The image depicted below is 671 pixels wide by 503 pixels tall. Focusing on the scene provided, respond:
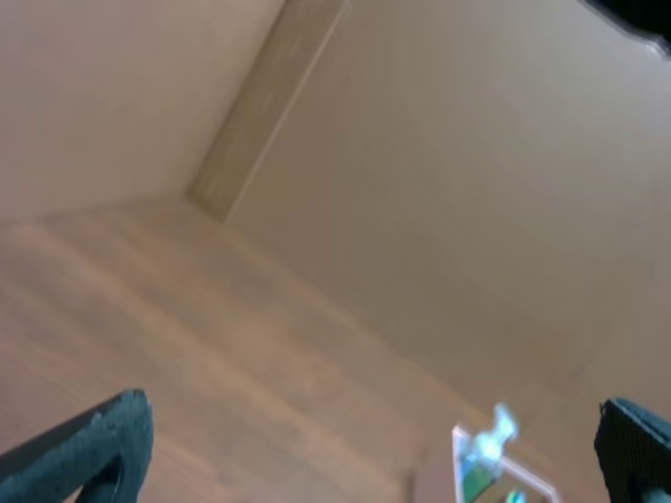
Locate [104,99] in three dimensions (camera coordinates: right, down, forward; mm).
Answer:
(-329, -217, 680)

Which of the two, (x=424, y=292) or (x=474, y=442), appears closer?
(x=474, y=442)

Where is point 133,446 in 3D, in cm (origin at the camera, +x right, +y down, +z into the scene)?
(-3.9, 3.8, 9.2)

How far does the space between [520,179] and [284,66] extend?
0.521 m

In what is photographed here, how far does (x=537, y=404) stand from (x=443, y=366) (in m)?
0.218

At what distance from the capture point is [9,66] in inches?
21.04

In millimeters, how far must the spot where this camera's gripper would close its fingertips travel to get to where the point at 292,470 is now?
544

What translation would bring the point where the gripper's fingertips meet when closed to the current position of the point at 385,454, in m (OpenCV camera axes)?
(0.069, 0.279, 0.596)

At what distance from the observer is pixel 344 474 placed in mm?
617

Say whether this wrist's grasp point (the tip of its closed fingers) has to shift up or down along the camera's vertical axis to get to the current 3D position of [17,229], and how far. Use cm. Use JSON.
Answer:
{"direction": "up", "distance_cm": 6.5}

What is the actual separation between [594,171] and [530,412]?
0.530 metres

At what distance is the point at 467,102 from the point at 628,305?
0.512 m

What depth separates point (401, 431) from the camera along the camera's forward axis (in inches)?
30.08

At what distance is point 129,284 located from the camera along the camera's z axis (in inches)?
27.84

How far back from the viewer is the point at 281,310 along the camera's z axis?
0.873m

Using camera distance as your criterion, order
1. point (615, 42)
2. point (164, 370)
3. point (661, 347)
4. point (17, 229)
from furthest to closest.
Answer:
1. point (661, 347)
2. point (615, 42)
3. point (17, 229)
4. point (164, 370)

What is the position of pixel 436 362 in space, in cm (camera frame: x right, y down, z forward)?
(22.5, 24.5, 98.5)

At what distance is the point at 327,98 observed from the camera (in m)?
0.916

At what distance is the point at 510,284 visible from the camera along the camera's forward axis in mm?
902

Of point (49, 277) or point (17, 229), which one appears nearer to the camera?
point (49, 277)

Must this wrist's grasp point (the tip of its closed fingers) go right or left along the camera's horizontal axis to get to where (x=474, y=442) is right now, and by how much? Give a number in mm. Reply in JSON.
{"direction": "right", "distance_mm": 190}

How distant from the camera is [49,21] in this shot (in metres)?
0.537

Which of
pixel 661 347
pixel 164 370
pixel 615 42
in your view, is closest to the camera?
pixel 164 370

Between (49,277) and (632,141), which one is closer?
(49,277)

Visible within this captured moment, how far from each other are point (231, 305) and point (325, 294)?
0.265 meters

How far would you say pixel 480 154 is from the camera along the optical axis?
858mm
